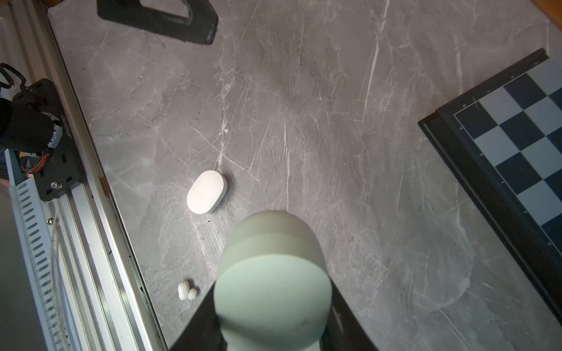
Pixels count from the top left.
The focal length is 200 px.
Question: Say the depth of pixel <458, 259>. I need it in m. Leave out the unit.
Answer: 0.249

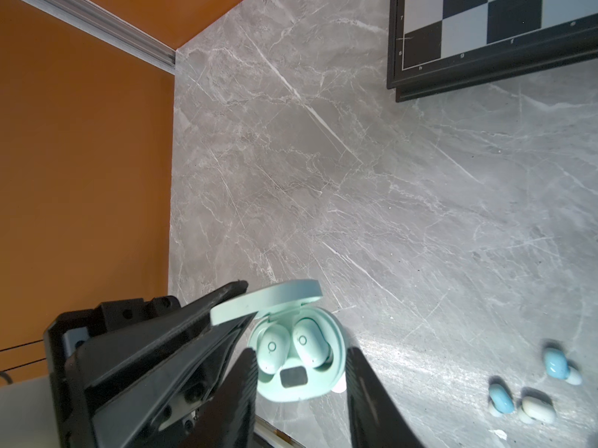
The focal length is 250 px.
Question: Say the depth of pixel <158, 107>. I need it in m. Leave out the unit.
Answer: 0.648

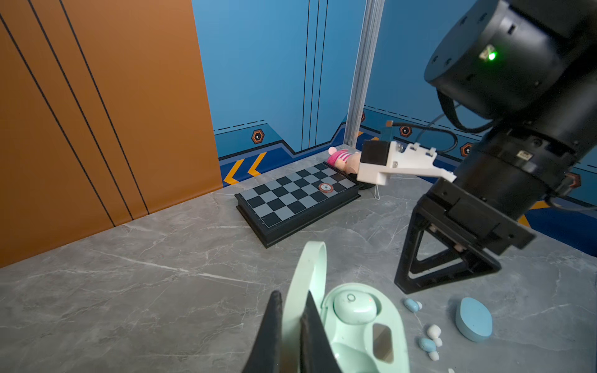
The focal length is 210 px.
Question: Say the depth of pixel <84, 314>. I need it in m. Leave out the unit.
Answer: 0.332

